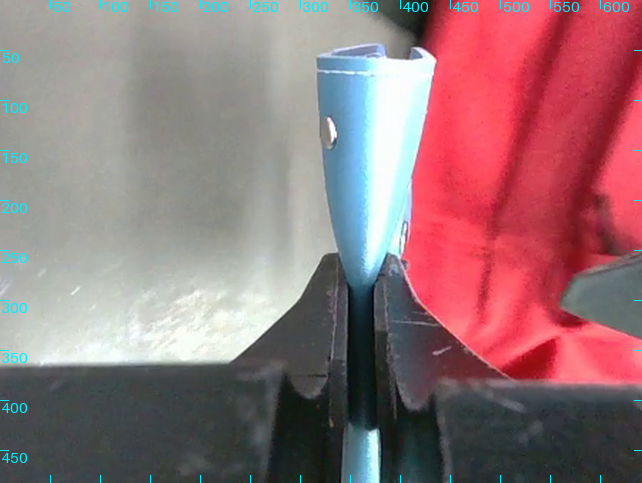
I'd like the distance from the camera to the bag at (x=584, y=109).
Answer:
0.276m
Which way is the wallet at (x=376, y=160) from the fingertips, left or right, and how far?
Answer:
0.002m right
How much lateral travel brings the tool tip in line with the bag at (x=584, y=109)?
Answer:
0.109m right
